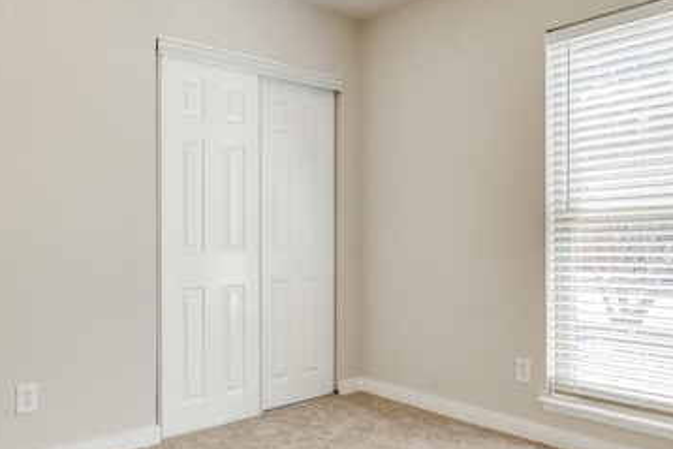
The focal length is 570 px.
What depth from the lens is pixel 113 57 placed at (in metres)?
2.90

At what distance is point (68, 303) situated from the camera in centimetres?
271

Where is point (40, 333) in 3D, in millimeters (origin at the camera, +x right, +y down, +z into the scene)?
(-1348, 499, 2629)

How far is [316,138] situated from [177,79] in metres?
1.01

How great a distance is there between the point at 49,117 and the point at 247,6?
4.36ft

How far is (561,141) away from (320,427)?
2002 millimetres

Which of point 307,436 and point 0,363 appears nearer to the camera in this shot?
point 0,363

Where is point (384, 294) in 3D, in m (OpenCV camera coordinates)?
(0.33, 0.47, 3.85)

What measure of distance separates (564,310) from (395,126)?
5.27 ft

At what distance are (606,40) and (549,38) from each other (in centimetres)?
29

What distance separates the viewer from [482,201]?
3.25m

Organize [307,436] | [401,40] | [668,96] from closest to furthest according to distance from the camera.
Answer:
[668,96], [307,436], [401,40]

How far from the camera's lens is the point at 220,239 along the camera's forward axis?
3288mm

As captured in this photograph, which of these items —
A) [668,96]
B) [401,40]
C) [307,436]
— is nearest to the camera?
[668,96]

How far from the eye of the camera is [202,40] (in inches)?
126

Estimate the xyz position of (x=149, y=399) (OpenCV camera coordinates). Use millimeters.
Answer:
(-968, 909, 2969)

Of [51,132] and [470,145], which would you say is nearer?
[51,132]

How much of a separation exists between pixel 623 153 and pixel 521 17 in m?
0.94

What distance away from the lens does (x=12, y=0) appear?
2.60 meters

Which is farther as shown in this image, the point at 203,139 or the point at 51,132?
the point at 203,139

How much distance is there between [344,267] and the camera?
12.9 ft

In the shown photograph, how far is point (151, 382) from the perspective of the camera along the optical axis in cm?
298

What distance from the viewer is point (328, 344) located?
384cm
